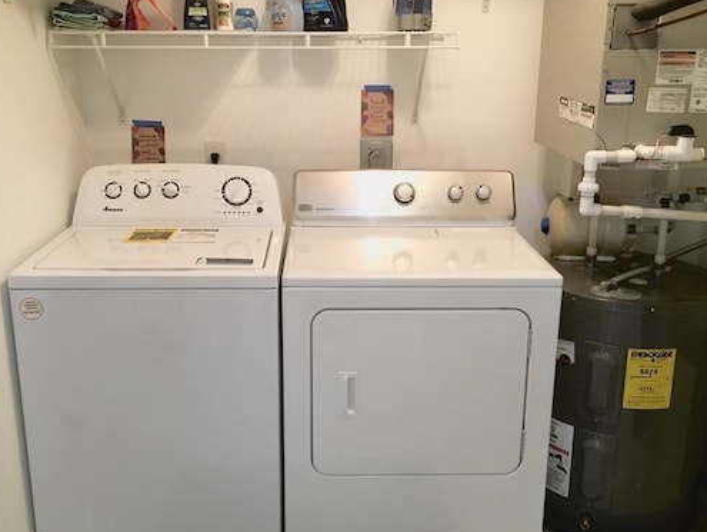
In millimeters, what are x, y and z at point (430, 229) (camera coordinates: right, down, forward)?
(228, -108, 2257)

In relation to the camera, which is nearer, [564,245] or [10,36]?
[10,36]

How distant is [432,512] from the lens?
2018 mm

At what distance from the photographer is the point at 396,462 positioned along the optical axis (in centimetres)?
197

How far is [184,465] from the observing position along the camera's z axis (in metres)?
1.95

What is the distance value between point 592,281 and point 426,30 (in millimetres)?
871

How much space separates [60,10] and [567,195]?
1.58 meters

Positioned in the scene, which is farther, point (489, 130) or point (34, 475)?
point (489, 130)

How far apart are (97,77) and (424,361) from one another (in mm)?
1398

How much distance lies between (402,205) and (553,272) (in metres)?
0.57

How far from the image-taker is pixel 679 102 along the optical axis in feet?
6.35

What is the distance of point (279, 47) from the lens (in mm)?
2341

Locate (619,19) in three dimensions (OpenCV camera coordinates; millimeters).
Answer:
(657, -610, 1884)

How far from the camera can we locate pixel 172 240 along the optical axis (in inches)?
81.7

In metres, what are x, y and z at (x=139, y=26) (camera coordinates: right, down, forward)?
(-0.63, -0.71, 2.24)

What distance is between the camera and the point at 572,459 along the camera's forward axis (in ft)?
7.14

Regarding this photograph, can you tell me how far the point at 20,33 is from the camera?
1.92 metres

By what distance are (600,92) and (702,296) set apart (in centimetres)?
62

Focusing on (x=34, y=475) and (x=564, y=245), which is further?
(x=564, y=245)

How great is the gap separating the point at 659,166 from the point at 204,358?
4.06 feet

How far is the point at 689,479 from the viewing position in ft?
7.25
